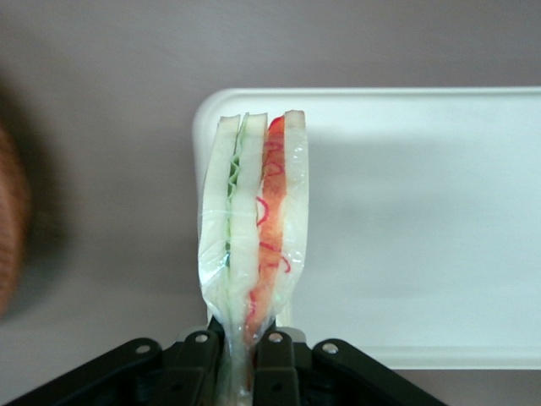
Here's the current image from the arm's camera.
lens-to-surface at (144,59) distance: 25 cm.
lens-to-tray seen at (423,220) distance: 28 cm.
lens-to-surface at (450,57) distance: 24 cm.
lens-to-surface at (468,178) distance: 27 cm.
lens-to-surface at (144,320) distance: 32 cm.
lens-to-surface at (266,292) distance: 12 cm.
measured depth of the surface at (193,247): 30 cm.
